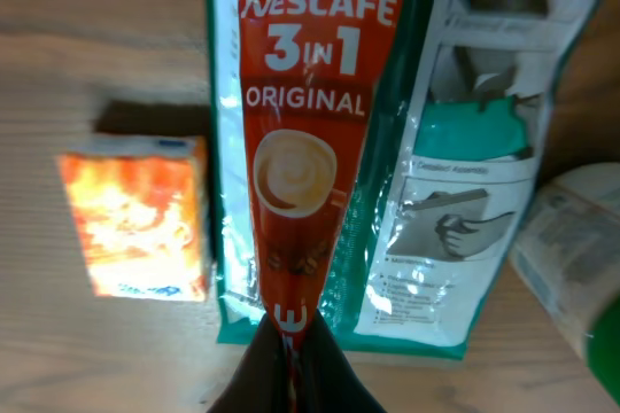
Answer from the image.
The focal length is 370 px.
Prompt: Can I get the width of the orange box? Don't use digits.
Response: five centimetres

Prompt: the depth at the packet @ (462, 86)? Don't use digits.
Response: twelve centimetres

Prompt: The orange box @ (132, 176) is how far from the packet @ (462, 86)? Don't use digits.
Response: twelve centimetres

